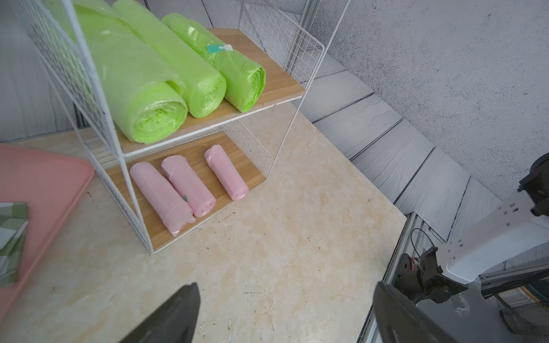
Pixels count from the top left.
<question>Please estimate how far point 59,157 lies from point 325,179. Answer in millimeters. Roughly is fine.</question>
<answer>Point 325,179 lies at a distance from point 59,157 of about 620 millimetres.</answer>
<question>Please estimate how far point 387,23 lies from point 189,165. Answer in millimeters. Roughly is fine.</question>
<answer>Point 189,165 lies at a distance from point 387,23 of about 663 millimetres.</answer>
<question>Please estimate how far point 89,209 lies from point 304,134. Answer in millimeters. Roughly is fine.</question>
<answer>Point 304,134 lies at a distance from point 89,209 of about 614 millimetres.</answer>
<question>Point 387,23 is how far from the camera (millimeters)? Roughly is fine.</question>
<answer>Point 387,23 sits 563 millimetres from the camera.</answer>
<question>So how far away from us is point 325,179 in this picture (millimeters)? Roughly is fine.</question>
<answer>From where the picture was taken, point 325,179 is about 630 millimetres away.</answer>
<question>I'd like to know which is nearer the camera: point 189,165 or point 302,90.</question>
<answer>Of point 189,165 and point 302,90, the lower depth value goes to point 302,90.</answer>
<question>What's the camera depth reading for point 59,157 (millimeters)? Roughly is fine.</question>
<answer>The distance from the camera to point 59,157 is 354 millimetres.</answer>
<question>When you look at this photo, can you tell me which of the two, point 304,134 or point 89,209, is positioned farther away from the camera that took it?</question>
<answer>Between point 89,209 and point 304,134, the one that lies farther from the camera is point 304,134.</answer>
